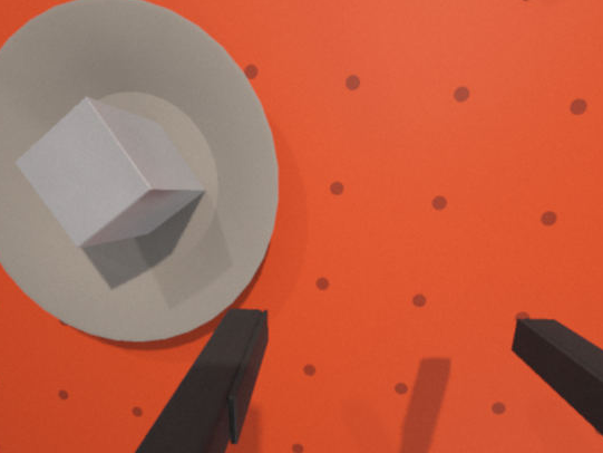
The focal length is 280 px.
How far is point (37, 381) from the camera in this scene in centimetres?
20.2

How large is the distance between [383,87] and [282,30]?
6.1 centimetres

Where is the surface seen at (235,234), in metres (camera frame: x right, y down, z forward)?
(-0.035, 0.004, 0.152)

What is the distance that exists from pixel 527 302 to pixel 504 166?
0.074m

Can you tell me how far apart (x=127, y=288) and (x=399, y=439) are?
18.6 cm

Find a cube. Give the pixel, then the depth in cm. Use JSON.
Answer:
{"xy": [108, 174], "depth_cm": 11.9}

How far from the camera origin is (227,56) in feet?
0.441

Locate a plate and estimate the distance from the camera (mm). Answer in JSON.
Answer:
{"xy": [196, 119], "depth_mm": 155}

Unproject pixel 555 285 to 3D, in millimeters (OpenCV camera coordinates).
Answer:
(134, 31, 140)

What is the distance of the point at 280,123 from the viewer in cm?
15.3

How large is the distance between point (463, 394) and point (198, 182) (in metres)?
0.193

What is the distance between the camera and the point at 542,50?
0.129 meters

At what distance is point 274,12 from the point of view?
147mm

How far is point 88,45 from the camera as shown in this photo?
0.497ft

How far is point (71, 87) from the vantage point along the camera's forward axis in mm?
161

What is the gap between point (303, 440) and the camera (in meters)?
0.175
